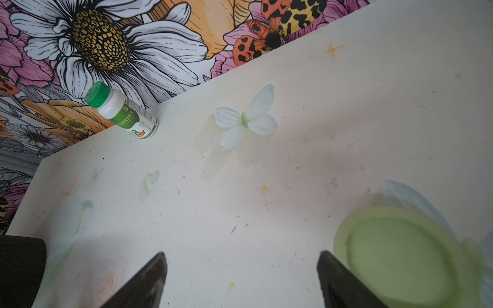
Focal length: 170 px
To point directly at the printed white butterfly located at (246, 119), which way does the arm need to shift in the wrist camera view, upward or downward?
up

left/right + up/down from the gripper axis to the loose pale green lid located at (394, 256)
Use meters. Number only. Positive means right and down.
[0.118, 0.033]

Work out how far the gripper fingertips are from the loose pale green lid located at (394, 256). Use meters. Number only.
0.126

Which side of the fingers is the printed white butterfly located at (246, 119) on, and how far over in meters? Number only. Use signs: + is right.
0.004

